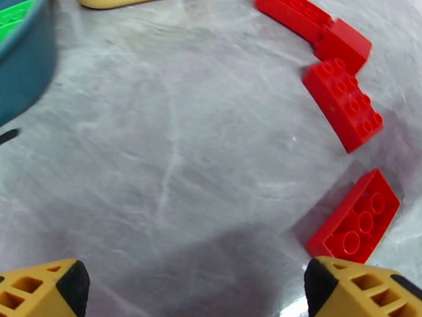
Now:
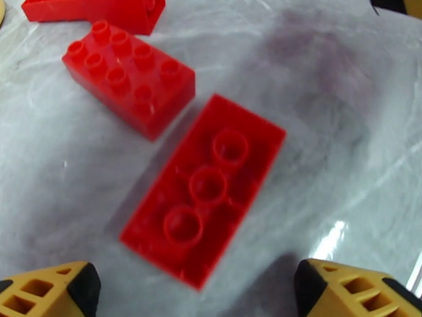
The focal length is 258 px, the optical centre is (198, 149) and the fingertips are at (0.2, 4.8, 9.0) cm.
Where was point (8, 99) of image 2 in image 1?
[236, 58]
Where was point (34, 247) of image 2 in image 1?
[251, 186]
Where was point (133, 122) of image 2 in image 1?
[347, 137]
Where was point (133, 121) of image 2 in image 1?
[349, 136]
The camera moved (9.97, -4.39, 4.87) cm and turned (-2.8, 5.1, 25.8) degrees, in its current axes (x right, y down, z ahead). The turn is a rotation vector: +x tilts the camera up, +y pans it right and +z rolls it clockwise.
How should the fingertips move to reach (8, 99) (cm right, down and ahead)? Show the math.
Match in image 1: (236, 58)
Lens distortion: too large to triangulate
Estimated depth ≈ 12.3 cm
Right of the camera ≈ -12.0 cm
Down from the camera ≈ -3.2 cm
From the fingertips = (right, down, depth) − fingertips = (-12.0, -3.2, 12.3) − (0.2, 4.8, 9.0) = (-12.2, -8.0, 3.3) cm
Between the fingers? no
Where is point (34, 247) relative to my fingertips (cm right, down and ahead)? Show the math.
Match in image 1: (251, 186)
Lens distortion: too large to triangulate
Estimated depth ≈ 9.5 cm
Right of the camera ≈ -7.8 cm
Down from the camera ≈ 4.6 cm
From the fingertips = (right, down, depth) − fingertips = (-7.8, 4.6, 9.5) − (0.2, 4.8, 9.0) = (-8.0, -0.2, 0.5) cm
Between the fingers? no
